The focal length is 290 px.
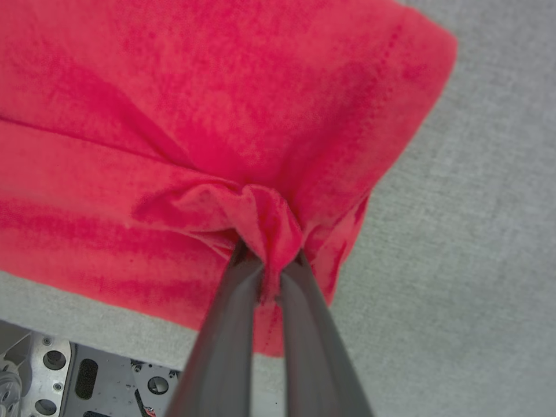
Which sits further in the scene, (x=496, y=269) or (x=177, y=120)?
(x=496, y=269)

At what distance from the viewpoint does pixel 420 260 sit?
0.372 ft

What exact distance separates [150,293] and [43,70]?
3.40 inches

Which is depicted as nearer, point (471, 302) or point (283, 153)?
point (283, 153)

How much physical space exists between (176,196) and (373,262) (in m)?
0.077

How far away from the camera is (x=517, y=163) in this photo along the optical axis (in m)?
0.106

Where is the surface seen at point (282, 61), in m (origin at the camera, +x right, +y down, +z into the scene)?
(0.001, -0.046, 0.088)

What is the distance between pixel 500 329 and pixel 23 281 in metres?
0.207

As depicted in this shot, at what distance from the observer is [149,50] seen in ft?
0.286

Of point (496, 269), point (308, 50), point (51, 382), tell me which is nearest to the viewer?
point (308, 50)

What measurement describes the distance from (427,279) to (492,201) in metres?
0.038

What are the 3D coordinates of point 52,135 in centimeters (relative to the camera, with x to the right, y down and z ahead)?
(-7.6, -2.5, 9.1)

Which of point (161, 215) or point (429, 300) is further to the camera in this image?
point (429, 300)

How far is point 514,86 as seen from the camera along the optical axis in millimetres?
99

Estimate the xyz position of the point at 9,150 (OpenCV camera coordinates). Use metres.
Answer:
(-0.093, -0.020, 0.091)

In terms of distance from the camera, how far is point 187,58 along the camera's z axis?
0.289 feet

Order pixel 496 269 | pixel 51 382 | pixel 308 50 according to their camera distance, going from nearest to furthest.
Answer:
pixel 308 50, pixel 496 269, pixel 51 382

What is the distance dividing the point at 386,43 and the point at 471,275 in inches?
3.71

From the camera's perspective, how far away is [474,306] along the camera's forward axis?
0.398 ft

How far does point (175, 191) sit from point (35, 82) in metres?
0.060

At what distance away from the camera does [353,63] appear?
0.086m

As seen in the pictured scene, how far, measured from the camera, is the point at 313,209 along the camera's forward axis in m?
0.096

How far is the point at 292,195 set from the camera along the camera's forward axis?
0.321ft
